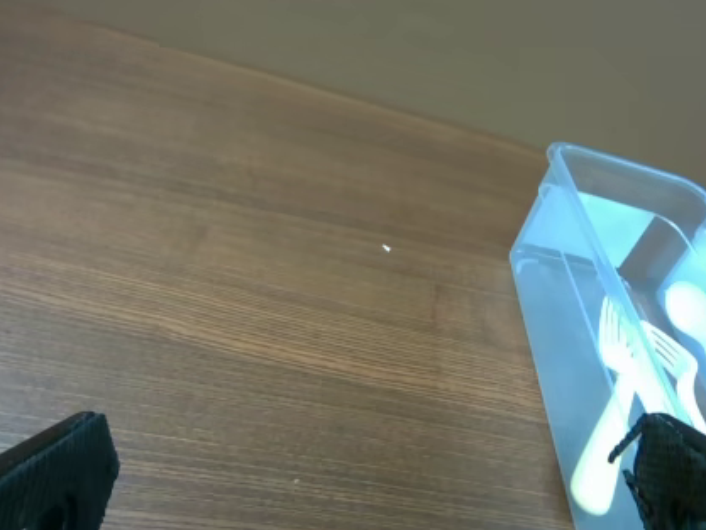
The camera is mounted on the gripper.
[request] How far sideways must you move the gripper to be aligned with the container seen at [674, 329]? Reply in plain English.
[reply] Measured left/right from the fingertips, the container seen at [674, 329] sits 9.2 inches to the right.
[request] In gripper-forward terms, how far away is the container seen at [674, 329] from the tips? Reply in plain English.
[reply] The forward offset of the container seen at [674, 329] from the gripper's fingertips along the gripper's axis is 11.3 inches.
